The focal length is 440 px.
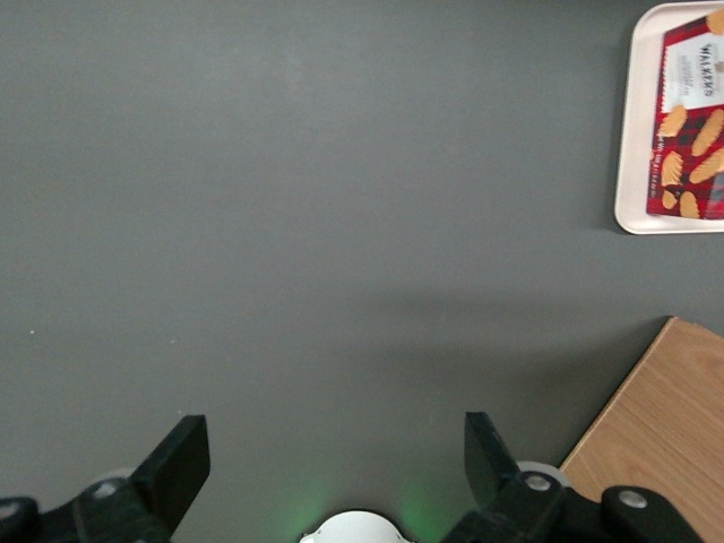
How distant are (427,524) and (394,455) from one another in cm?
13.6

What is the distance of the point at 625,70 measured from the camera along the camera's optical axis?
526 mm

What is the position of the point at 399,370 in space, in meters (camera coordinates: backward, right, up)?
(-0.628, 0.049, -0.133)

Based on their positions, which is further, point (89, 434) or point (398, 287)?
point (89, 434)

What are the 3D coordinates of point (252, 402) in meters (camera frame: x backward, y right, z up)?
(-0.646, -0.166, -0.184)

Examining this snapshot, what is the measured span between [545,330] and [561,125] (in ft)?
0.890

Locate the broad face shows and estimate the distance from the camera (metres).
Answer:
(689,119), 0.497 metres

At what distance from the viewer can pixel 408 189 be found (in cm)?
56.5

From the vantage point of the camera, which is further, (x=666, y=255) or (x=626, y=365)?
(x=626, y=365)

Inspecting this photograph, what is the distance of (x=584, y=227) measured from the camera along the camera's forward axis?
22.50 inches

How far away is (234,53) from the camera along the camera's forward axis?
53.0cm

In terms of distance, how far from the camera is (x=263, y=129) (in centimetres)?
55.1

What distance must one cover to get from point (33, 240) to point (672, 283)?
2.846 feet

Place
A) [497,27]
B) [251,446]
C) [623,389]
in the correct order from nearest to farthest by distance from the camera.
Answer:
[497,27], [623,389], [251,446]

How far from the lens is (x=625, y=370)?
0.618 metres

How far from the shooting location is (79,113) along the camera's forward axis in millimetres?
552

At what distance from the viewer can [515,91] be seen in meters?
0.533

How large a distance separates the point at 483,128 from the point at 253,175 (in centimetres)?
29.7
